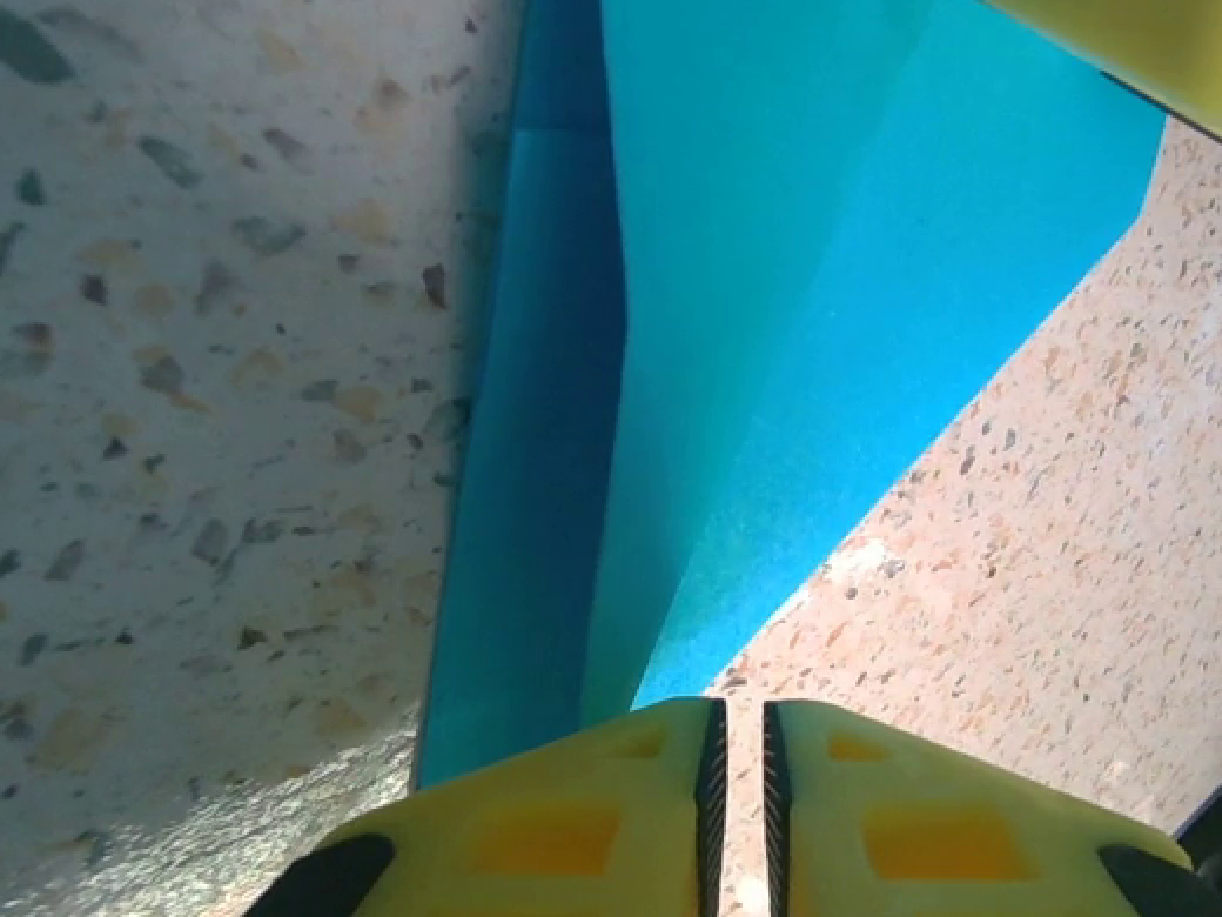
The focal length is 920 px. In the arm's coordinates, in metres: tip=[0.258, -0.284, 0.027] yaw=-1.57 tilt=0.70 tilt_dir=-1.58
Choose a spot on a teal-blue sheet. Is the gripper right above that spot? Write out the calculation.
Teal-blue sheet: pixel (840, 182)
Spot straight below the gripper: (650, 649)
Offset right in the picture ≈ 0.025 m
Offset up in the picture ≈ 0.050 m
Picture right, in the arm's axes = (cos(yaw), sin(yaw)) = (cos(-1.57), sin(-1.57)) = (0.001, -1.000)
Picture up, in the arm's axes = (-sin(yaw), cos(yaw)) = (1.000, 0.001)
Move = offset right × picture right + offset up × picture up = 0.025 × (0.001, -1.000) + 0.050 × (1.000, 0.001) = (0.050, -0.025) m
New position = tip + move = (0.258, -0.284) + (0.050, -0.025) = (0.308, -0.309) m
Length of the move = √(0.050² + (-0.025)²) = 0.056 m
Lined up (within 0.02 m)? 0.056 ≥ 0.02, so no
